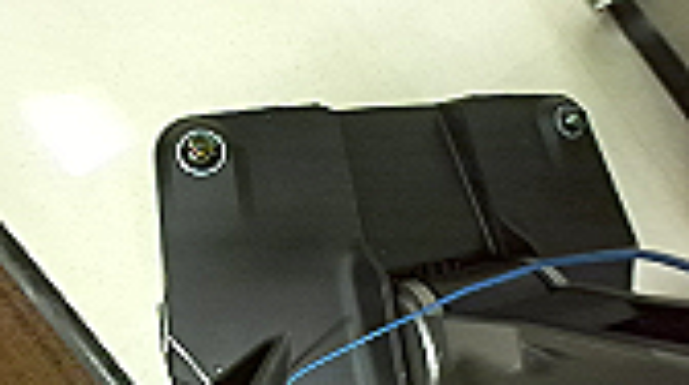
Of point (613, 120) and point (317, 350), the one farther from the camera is point (613, 120).
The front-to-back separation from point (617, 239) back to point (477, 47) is 370 mm.
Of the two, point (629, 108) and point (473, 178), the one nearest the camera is point (473, 178).
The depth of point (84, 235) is 621 mm.
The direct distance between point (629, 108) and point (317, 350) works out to 1097 mm.
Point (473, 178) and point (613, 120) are 731 mm apart.
